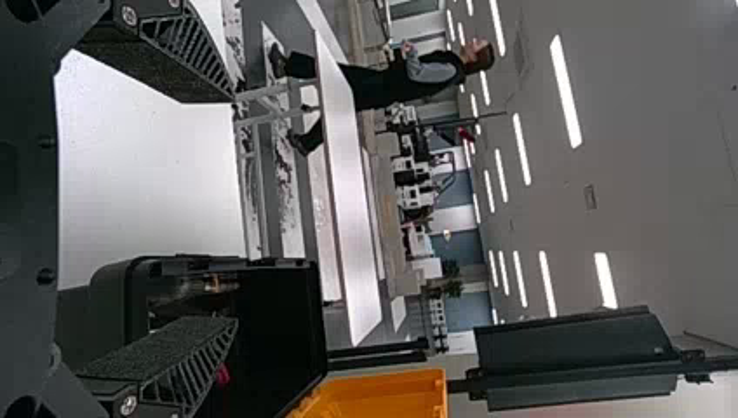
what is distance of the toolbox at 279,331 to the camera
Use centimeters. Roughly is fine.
58 cm
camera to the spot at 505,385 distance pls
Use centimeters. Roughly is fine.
143 cm
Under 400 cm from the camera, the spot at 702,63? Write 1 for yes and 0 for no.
1
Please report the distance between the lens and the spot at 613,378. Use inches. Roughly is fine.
54 in
